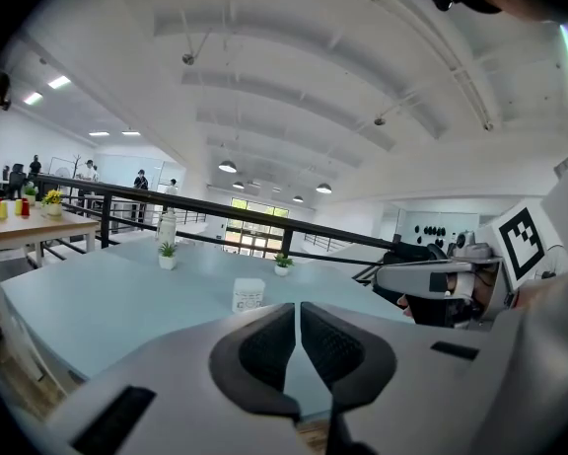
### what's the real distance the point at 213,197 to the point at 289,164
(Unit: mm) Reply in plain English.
Straight-line distance, the point at 213,197 to the point at 289,164: 3794 millimetres.

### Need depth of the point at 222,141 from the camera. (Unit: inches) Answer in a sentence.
The camera sees the point at 222,141 at a depth of 193.2 inches.

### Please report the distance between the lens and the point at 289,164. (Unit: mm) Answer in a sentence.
The point at 289,164 sits 5581 millimetres from the camera.

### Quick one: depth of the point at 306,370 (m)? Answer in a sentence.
From the lens, the point at 306,370 is about 0.194 metres away.

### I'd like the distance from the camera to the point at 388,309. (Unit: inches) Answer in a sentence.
Relative to the camera, the point at 388,309 sits at a depth of 17.8 inches.

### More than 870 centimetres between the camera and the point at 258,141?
Nope

